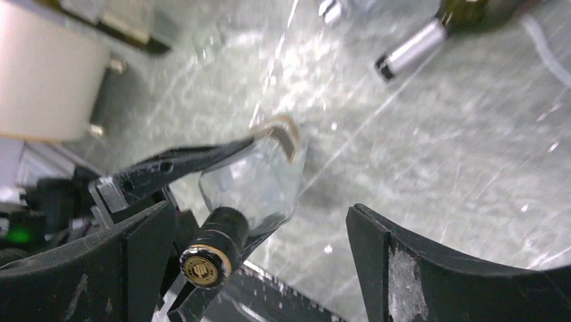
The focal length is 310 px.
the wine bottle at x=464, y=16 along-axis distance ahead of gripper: 9 inches
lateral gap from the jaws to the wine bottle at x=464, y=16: 8 inches right
